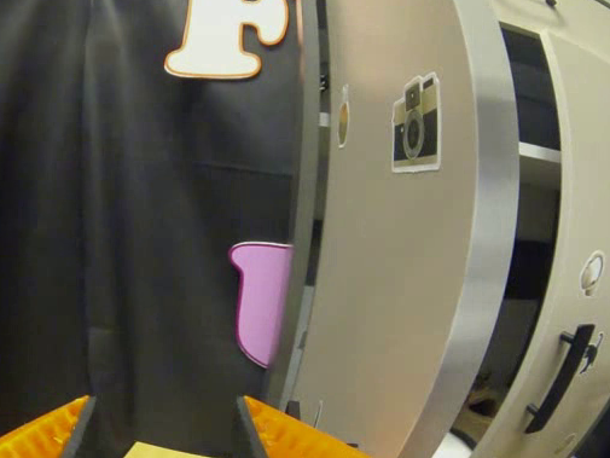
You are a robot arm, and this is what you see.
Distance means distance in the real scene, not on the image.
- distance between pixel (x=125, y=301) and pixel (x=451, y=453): 635 millimeters
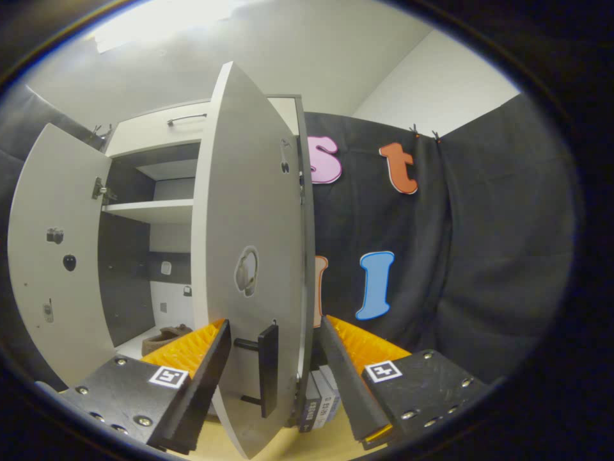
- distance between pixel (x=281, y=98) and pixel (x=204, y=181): 436 millimeters
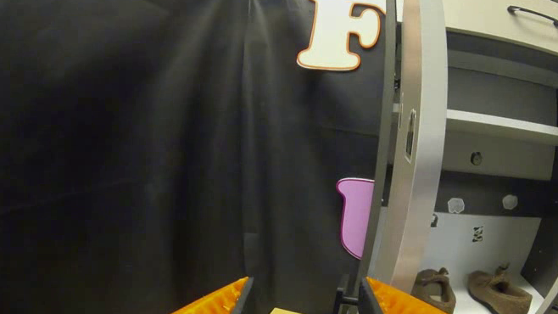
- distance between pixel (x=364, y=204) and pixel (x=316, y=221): 150 millimeters
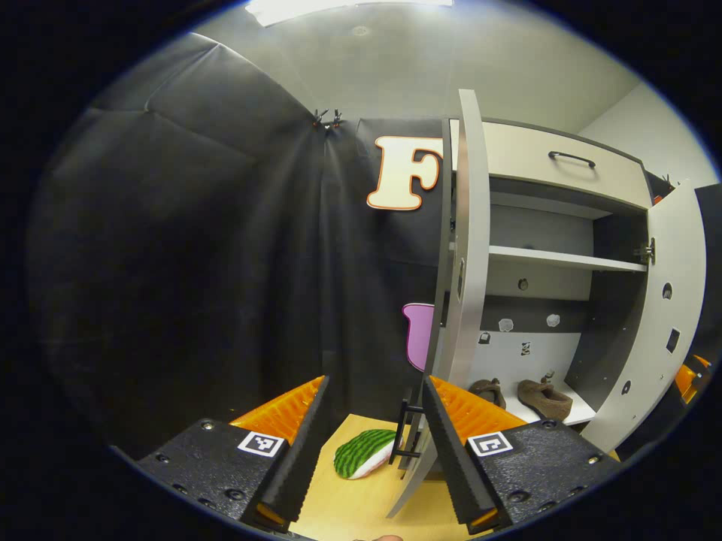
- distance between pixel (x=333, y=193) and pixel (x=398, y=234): 277 millimeters
